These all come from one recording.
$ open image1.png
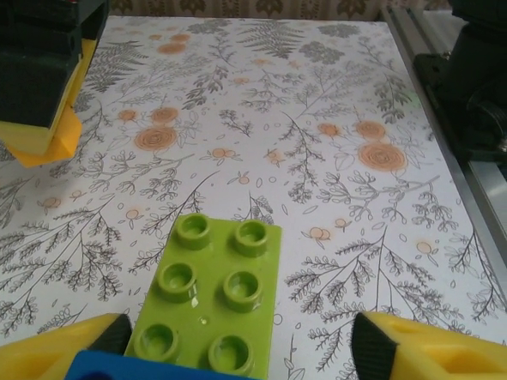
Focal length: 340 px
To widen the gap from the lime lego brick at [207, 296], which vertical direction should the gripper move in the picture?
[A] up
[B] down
[B] down
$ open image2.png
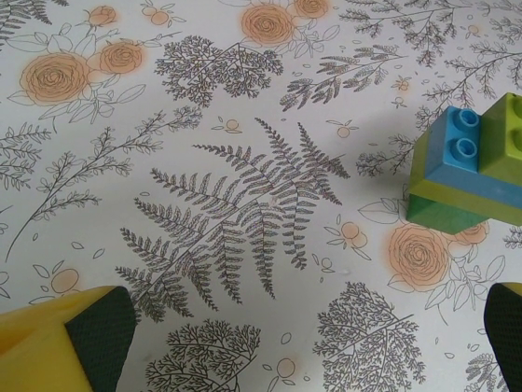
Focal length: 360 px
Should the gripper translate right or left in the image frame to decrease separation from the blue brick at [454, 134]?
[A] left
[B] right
[B] right
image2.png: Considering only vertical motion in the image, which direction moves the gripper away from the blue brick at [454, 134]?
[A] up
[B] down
[B] down
